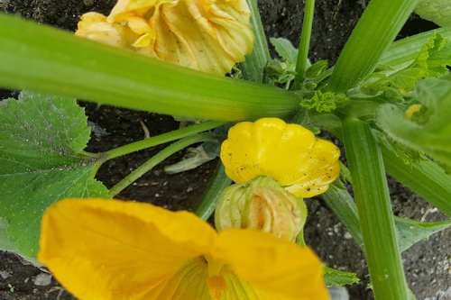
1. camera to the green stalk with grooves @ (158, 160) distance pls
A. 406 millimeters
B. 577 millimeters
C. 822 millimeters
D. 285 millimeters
C
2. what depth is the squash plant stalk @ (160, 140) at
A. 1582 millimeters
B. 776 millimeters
B
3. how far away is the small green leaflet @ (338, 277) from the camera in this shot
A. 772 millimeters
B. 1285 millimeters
A
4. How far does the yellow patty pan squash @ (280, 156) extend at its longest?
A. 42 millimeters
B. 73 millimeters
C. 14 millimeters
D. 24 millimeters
B
